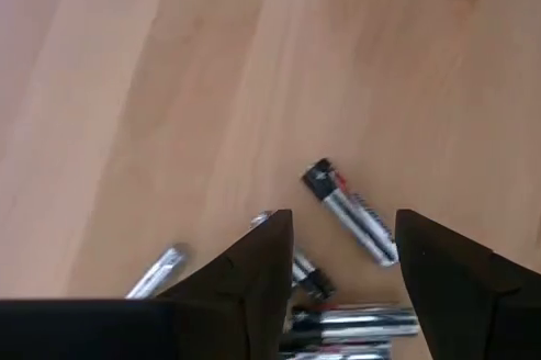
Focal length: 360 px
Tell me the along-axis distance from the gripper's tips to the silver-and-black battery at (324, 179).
Roughly 38 millimetres
